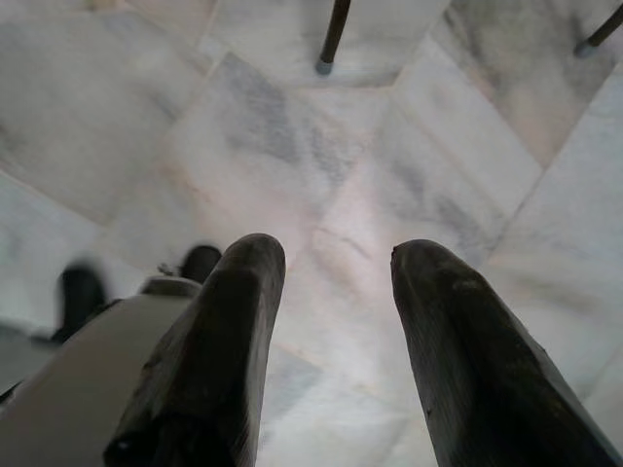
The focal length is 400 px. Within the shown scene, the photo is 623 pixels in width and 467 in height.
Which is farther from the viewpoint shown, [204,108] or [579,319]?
[579,319]

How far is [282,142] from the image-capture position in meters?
0.641

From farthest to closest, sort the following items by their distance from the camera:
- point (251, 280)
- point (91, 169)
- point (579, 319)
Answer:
point (579, 319) > point (91, 169) > point (251, 280)

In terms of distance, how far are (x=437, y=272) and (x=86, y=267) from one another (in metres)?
0.644

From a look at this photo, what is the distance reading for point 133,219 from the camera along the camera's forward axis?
613 mm

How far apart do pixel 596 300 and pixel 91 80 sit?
0.966 metres

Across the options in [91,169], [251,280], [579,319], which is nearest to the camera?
[251,280]

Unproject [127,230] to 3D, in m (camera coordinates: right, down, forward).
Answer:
(-0.280, 0.004, 0.612)

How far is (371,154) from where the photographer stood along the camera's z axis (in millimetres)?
660

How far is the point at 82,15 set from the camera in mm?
595

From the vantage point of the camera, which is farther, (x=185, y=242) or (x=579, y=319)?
(x=579, y=319)

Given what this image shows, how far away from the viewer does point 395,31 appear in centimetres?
65.7

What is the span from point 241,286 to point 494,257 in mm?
719

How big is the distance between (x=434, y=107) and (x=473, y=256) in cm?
26.7

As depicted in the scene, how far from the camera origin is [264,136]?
63.6 centimetres

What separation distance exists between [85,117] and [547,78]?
775 millimetres

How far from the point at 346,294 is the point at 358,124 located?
285 millimetres

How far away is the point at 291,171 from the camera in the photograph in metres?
0.645

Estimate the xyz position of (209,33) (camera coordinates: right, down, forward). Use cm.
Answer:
(-15.3, -30.5, 61.9)

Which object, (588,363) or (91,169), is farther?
(588,363)

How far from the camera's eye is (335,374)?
26.42 inches

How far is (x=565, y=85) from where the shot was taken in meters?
0.699

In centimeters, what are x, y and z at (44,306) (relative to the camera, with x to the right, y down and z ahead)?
(-40.0, 12.1, 60.0)
